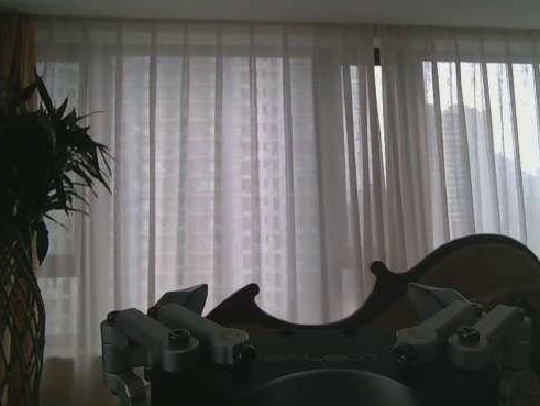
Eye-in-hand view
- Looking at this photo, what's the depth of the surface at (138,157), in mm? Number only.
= 2352
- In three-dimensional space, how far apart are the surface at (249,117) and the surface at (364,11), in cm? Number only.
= 82.0
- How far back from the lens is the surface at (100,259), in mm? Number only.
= 2317
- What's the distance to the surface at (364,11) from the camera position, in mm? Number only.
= 2174
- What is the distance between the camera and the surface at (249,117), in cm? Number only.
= 241.0
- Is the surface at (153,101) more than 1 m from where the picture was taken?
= Yes.
